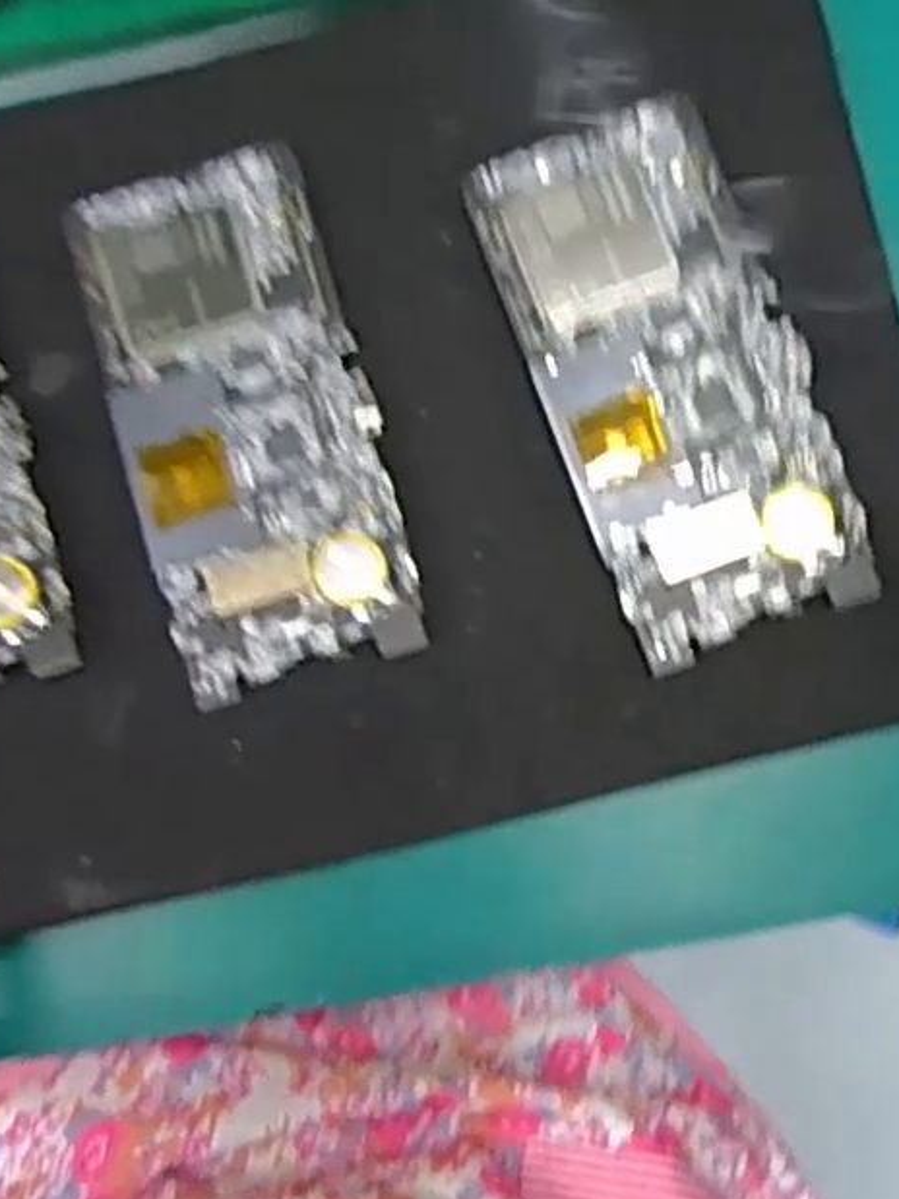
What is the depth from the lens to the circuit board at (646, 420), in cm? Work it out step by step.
Edge pixels: (579, 131), (767, 619)
True span across the line of sight ~ 15.2 cm
Span in pixels = sqrt((767 - 579)**2 + (619 - 131)**2) = 523 px
Focal length ~ 1180 px
Depth = focal length * true span / span in pixels = 1180 * 15.2 / 523 = 34.3 cm
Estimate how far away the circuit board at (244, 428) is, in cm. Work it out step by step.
Edge pixels: (177, 172), (319, 659)
True span across the line of sight ~ 14.7 cm
Span in pixels = sqrt((319 - 177)**2 + (659 - 172)**2) = 507 px
Depth = focal length * true span / span in pixels = 1180 * 14.7 / 507 = 34.2 cm
